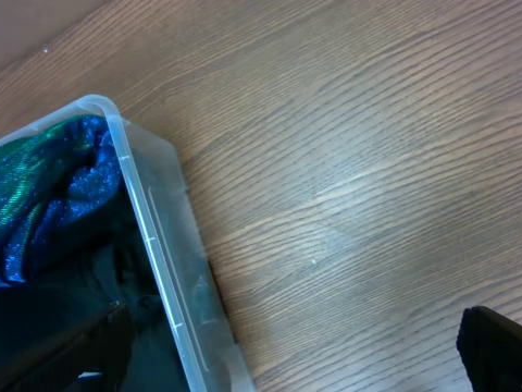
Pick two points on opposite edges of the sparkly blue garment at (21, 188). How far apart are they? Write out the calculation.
Actual size: about 12.6 cm
Edge pixels: (5, 145), (49, 263)
Size in the image = sqrt((49 - 5)^2 + (263 - 145)^2) = 126 px
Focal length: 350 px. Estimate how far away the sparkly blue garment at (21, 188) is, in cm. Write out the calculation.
Distance = focal length * actual size / size in the image = 350 * 12.6 / 126 = 35.0 cm
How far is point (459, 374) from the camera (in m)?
0.383
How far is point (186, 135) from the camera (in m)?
0.465
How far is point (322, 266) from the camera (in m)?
0.420
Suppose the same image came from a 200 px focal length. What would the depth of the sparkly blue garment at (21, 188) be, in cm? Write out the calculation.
Distance = focal length * actual size / size in the image = 200 * 12.6 / 126 = 20.0 cm
